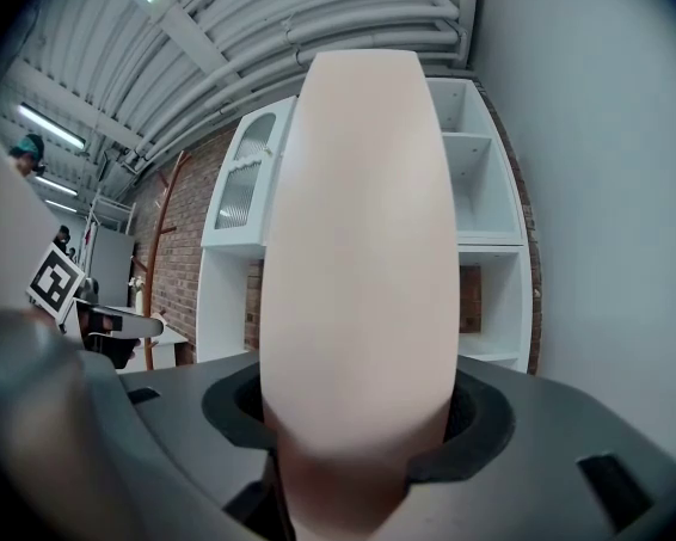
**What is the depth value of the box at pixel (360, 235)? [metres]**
0.071

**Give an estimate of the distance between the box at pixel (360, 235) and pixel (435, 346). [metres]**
0.054

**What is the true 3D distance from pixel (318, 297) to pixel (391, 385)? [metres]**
0.046

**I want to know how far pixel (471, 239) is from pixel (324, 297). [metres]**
0.407

